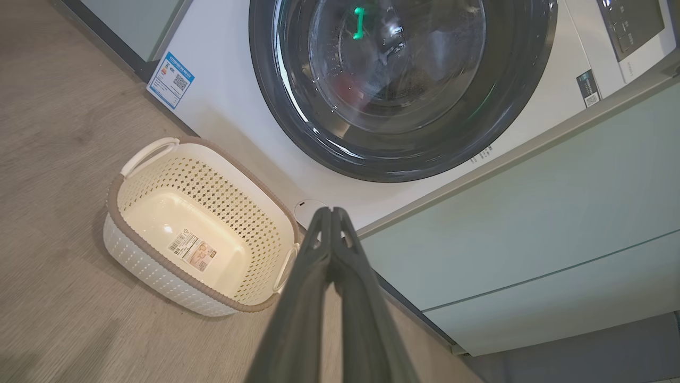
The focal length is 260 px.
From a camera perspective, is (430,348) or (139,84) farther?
(430,348)

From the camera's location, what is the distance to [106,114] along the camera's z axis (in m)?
0.520

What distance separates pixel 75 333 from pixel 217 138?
436 millimetres

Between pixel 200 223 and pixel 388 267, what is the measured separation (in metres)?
0.543

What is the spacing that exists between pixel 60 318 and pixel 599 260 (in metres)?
1.117

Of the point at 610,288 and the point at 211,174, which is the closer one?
the point at 211,174

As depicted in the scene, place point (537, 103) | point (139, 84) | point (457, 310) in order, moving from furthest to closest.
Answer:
1. point (457, 310)
2. point (139, 84)
3. point (537, 103)

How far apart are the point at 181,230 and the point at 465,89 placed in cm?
59.5

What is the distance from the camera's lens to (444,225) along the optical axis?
0.660 meters

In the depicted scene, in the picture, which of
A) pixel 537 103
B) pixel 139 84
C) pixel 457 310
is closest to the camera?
pixel 537 103

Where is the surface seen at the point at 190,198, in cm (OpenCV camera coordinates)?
(-31.1, 2.9, 54.6)

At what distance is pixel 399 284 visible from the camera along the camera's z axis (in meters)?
0.847

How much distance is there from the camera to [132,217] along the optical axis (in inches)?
17.82

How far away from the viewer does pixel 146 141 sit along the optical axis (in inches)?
21.90

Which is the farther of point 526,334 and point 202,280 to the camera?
point 526,334

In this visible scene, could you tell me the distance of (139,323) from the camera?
392mm

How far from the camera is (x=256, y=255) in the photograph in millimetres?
575

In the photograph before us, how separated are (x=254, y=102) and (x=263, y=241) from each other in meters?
0.300

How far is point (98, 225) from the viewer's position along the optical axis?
1.364 ft

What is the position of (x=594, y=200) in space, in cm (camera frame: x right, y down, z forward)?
(56.9, 3.6, 55.2)

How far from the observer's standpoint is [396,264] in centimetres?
78.6

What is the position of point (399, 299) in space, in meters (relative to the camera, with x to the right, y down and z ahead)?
(0.217, 0.407, 0.915)

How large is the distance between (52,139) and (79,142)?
1.52 inches
